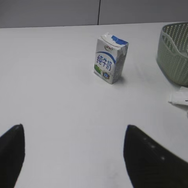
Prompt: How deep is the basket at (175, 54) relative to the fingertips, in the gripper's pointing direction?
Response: Close to 34.4 centimetres.

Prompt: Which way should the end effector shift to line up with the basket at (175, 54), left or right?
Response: My answer: right.

